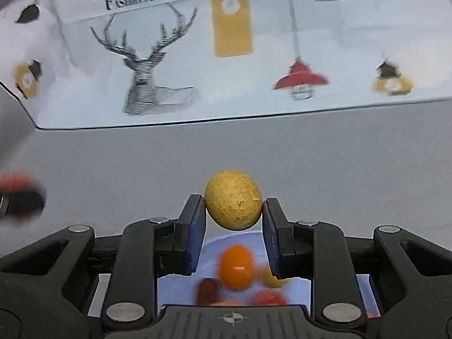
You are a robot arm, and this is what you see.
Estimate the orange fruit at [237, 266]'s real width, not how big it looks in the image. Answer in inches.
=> 1.3in
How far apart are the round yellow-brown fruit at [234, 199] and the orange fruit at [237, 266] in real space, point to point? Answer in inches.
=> 6.7in
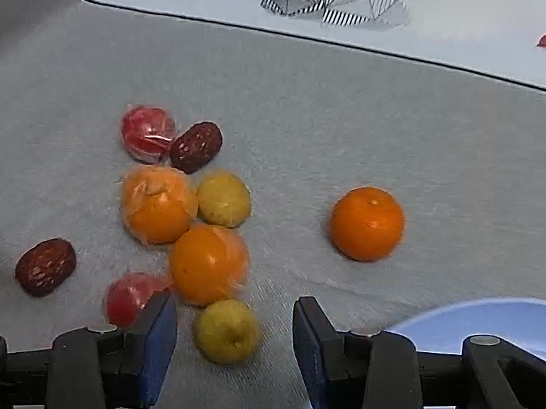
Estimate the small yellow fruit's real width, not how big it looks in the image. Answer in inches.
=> 1.1in
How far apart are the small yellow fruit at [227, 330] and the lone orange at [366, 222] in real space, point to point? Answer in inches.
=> 3.3in
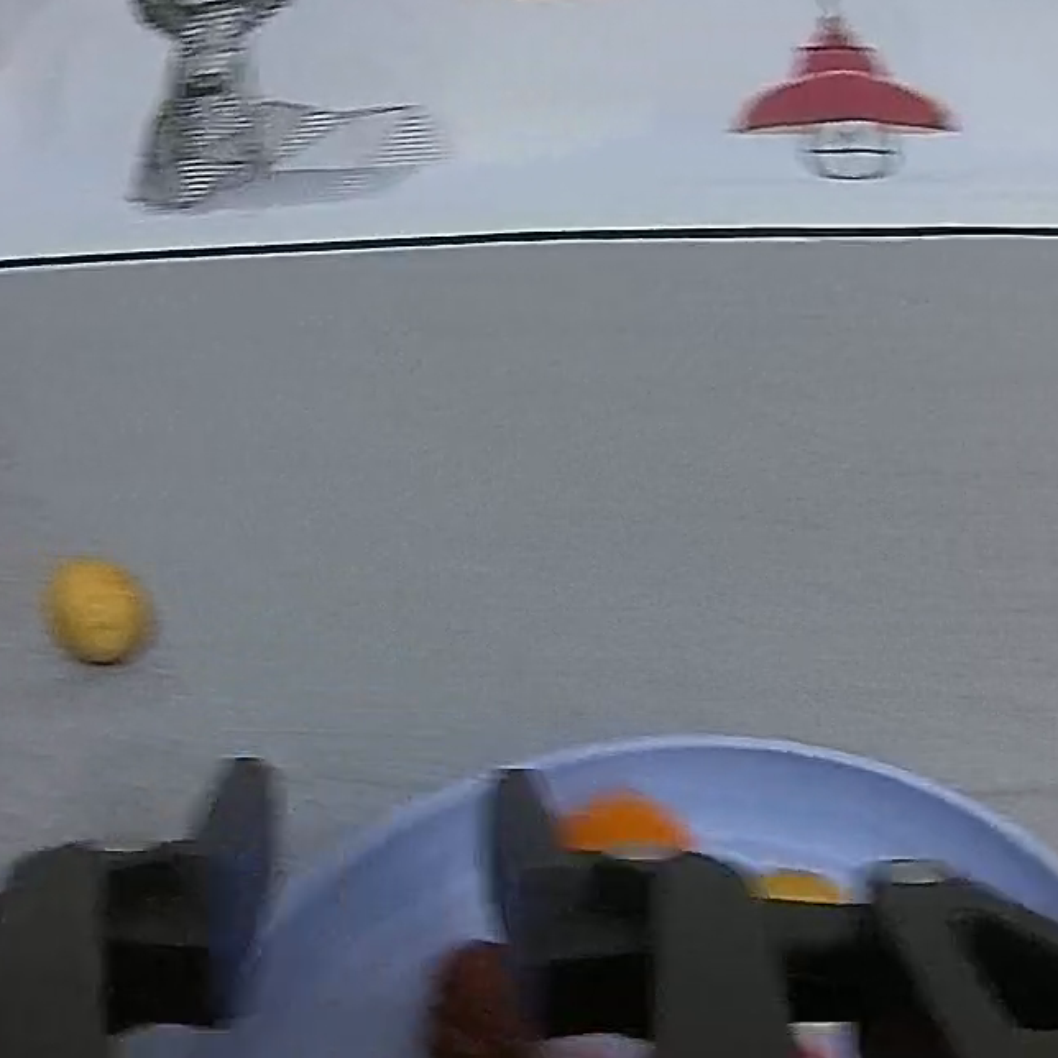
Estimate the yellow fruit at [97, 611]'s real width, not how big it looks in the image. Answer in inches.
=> 1.1in
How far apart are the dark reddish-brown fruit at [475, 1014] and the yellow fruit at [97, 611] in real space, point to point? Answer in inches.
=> 5.7in
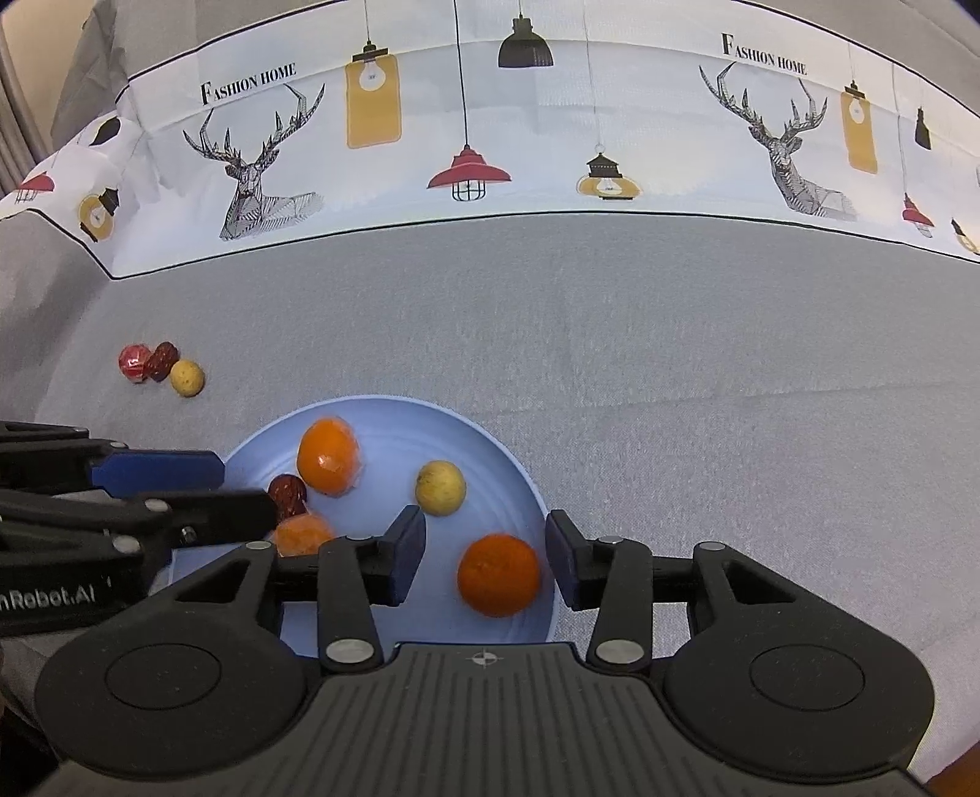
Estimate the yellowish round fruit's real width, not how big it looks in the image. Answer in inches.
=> 1.0in
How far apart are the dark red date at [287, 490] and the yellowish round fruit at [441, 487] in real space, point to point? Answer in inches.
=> 3.4in
